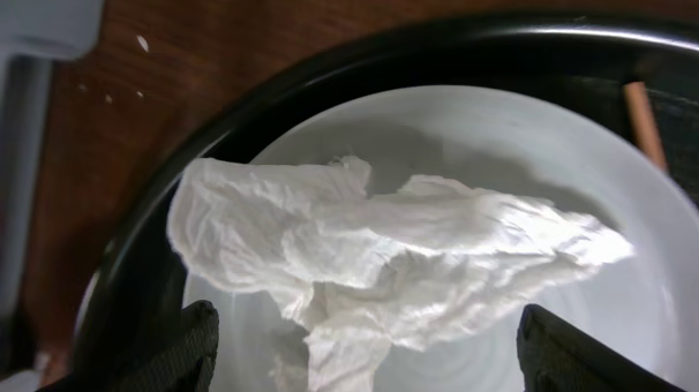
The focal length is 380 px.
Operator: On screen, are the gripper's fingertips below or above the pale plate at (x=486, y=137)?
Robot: below
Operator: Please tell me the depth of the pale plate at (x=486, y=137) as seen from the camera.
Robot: 11.7 cm
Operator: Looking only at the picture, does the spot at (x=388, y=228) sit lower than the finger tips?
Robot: no
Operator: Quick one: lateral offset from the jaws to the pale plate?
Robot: right: 3.8 cm
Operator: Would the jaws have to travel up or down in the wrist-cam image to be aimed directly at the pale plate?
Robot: up
